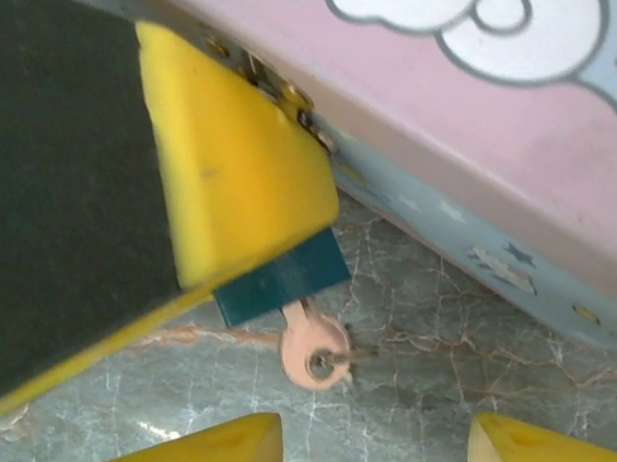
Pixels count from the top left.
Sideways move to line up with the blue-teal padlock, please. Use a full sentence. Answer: Measured left/right from the fingertips, the blue-teal padlock sits 1.7 centimetres to the left.
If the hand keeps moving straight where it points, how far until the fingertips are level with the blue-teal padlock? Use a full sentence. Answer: The remaining forward travel before the fingers are even with the blue-teal padlock is 0.7 centimetres.
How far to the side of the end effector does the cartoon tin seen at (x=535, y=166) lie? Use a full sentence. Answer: The lateral offset of the cartoon tin from the gripper fingertips is 1.9 centimetres to the right.
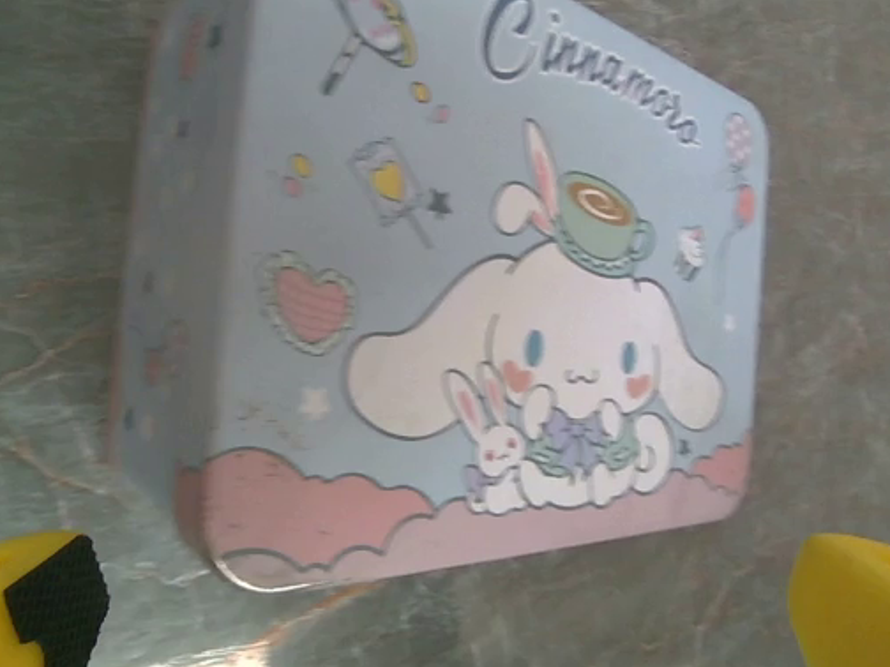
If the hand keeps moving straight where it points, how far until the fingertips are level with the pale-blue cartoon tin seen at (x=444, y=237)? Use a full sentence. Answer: The remaining forward travel before the fingers are even with the pale-blue cartoon tin is 6.2 centimetres.
